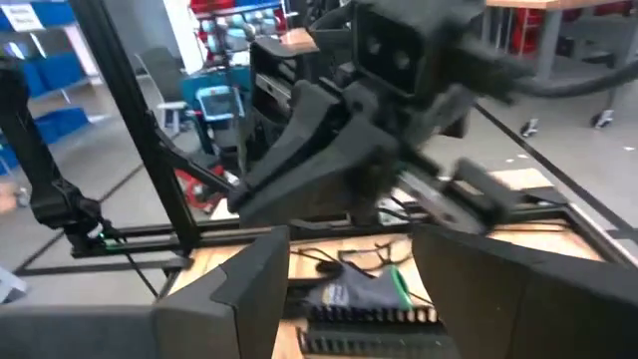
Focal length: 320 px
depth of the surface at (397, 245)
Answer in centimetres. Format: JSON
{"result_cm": 59.0}

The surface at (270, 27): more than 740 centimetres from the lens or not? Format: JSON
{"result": false}

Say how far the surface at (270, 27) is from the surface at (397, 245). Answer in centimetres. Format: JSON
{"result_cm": 305.2}

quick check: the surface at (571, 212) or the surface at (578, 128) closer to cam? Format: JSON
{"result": "surface at (571, 212)"}

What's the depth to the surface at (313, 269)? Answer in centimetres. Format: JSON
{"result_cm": 57.4}

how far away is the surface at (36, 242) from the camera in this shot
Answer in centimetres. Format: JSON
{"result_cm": 226.1}

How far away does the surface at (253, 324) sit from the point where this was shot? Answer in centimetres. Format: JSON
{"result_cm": 6.8}

